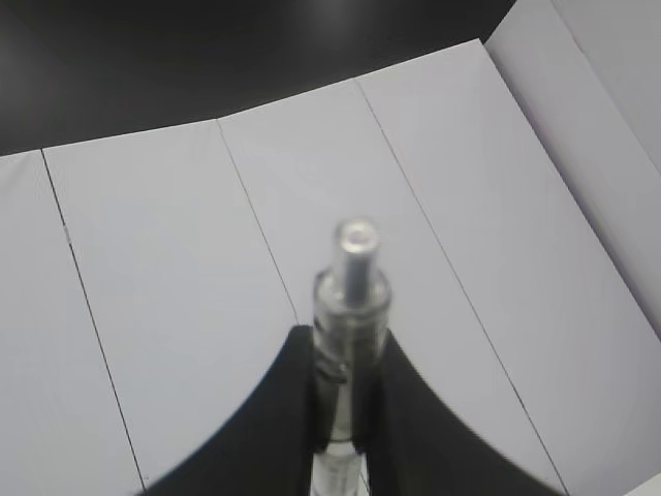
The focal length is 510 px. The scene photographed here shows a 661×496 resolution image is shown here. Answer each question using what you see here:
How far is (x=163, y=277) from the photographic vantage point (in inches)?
38.27

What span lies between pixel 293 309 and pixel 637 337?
0.782 metres

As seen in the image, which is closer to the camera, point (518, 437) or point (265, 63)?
point (518, 437)

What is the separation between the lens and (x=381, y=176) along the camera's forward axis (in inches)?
45.78

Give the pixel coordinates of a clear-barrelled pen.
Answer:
(351,300)

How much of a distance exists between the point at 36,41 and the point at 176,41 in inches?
11.69

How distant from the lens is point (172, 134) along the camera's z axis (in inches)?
42.49

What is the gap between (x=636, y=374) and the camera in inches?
44.36

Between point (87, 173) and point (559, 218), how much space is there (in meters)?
1.045

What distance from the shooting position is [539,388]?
1076 mm

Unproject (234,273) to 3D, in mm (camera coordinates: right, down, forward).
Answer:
(-192, 83, 1010)

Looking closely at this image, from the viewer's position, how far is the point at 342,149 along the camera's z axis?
3.820 ft

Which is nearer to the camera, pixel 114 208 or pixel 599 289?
pixel 114 208

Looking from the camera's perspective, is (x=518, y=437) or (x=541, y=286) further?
(x=541, y=286)

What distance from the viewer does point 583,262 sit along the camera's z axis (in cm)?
118.9

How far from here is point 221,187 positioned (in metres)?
1.065

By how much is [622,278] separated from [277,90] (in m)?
0.927

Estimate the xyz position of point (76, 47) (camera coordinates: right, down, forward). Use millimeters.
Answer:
(-573, -415, 1153)
